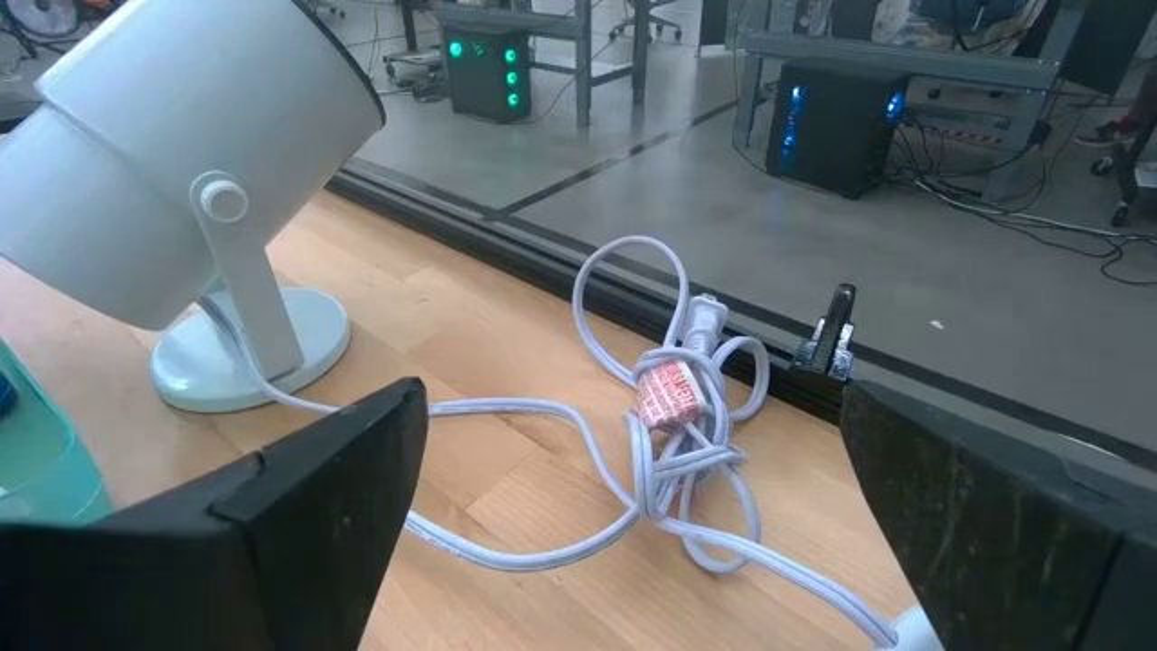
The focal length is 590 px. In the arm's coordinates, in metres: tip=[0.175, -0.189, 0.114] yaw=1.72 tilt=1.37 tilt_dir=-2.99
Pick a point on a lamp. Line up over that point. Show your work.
Lamp: pixel (210, 109)
Going straight down, the gripper lands: below the picture
Gap right in the picture ≈ -0.161 m
Gap up in the picture ≈ 0.167 m
Picture right, in the arm's axes = (cos(yaw), sin(yaw)) = (cos(1.72), sin(1.72)) = (-0.149, 0.989)
Picture up, in the arm's axes = (-sin(yaw), cos(yaw)) = (-0.989, -0.149)
Move = gap right × picture right + gap up × picture up = -0.161 × (-0.149, 0.989) + 0.167 × (-0.989, -0.149) = (-0.141, -0.184) m
New position = tip + move = (0.175, -0.189) + (-0.141, -0.184) = (0.034, -0.373) m
Distance to move = √((-0.141)² + (-0.184)²) = 0.232 m
Lined up before moving (within 0.02 m)? 0.232 ≥ 0.02, so no
